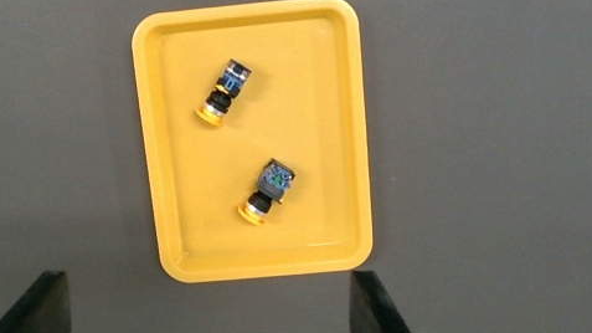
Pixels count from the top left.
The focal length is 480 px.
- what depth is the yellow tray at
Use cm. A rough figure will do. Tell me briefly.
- The z-distance from the camera to the yellow tray is 60 centimetres.
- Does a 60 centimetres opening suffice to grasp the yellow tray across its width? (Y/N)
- Y.
